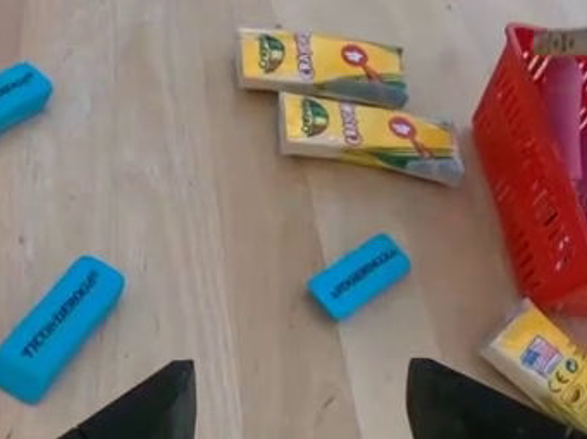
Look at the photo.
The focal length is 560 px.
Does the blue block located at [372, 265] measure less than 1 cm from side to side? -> Nope.
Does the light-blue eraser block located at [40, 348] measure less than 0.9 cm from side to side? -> Nope.
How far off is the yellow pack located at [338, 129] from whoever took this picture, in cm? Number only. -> 27.4
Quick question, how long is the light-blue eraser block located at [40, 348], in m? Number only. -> 0.060
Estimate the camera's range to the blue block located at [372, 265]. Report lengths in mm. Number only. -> 252
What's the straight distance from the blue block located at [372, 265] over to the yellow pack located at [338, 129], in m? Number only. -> 0.072
